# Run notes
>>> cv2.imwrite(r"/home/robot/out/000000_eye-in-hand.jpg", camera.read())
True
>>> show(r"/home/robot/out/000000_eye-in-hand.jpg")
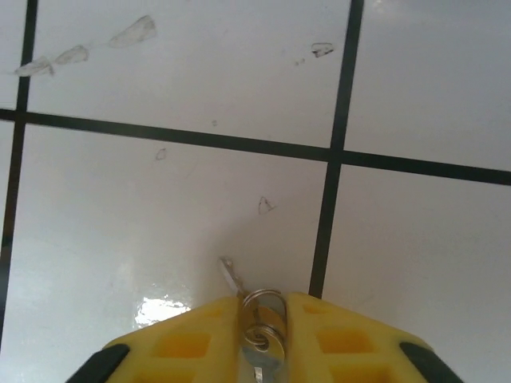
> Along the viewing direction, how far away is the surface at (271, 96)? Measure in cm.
9.2cm
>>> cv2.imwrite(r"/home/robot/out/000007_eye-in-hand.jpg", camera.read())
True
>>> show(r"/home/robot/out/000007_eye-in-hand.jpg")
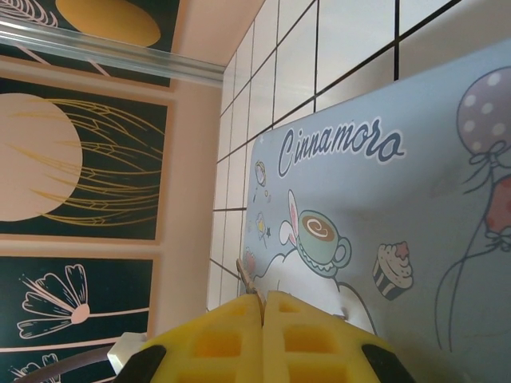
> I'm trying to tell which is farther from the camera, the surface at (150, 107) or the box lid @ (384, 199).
the surface at (150, 107)
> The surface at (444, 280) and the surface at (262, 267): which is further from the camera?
the surface at (262, 267)
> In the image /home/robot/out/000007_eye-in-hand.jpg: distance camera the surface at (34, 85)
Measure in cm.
63.8cm
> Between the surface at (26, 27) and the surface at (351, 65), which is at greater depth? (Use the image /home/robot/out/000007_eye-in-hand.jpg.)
the surface at (26, 27)
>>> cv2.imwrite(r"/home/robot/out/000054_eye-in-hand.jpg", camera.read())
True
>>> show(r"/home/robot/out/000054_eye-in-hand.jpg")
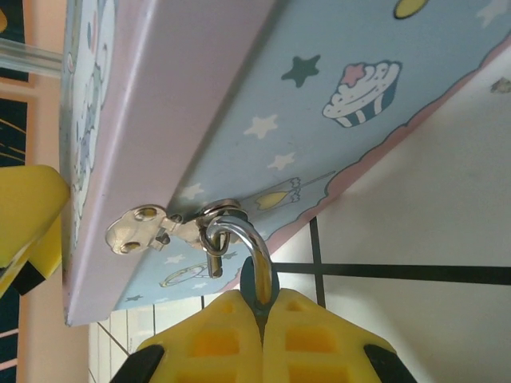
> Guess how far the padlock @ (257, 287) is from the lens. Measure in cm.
8.4cm
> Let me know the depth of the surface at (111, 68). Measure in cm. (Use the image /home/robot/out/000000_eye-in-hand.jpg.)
9.6cm
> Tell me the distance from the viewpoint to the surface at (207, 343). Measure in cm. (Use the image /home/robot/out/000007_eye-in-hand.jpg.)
7.1cm
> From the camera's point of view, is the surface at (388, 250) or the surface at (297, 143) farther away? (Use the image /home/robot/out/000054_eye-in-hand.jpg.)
the surface at (388, 250)
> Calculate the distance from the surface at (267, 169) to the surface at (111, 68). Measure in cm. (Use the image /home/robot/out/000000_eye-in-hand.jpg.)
5.8cm
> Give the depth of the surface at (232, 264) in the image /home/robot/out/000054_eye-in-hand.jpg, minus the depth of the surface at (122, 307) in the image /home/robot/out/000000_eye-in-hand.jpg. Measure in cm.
2.8cm
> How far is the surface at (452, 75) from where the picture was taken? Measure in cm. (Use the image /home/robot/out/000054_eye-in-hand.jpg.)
6.9cm
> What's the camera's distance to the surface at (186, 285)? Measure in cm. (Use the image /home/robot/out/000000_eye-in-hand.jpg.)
9.6cm
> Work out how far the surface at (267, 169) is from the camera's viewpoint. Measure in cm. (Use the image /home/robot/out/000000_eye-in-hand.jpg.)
9.3cm
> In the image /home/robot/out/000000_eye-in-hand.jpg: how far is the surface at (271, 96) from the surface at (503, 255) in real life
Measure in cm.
7.9cm
